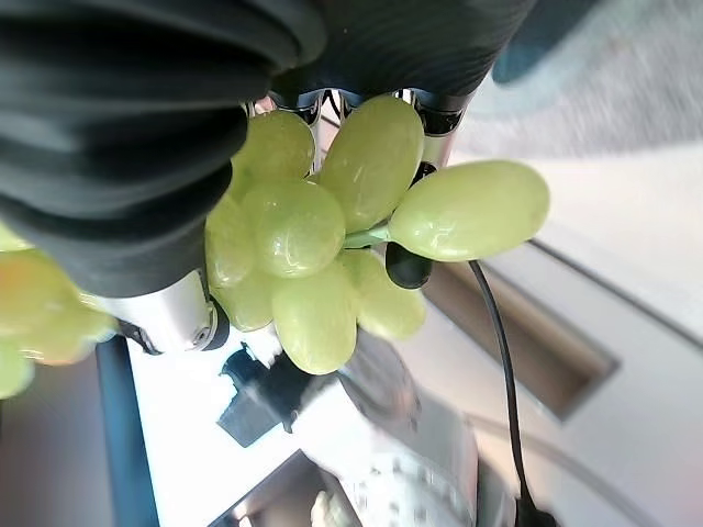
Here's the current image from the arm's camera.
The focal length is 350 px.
Estimate the camera's range to pixel [374, 440]. 16.9 cm
Find the depth of pixel [108, 54]. 3.7 cm
whats closer to the camera pixel [431, 256] or pixel [346, 391] Pixel [431, 256]
From this vantage point, how far off is pixel [257, 213]? 9.0 cm
Is pixel [298, 344] more than 20 cm from where the picture was taken? True or false? False
quick q: pixel [166, 294] under 20 cm from the cam? True or false? True
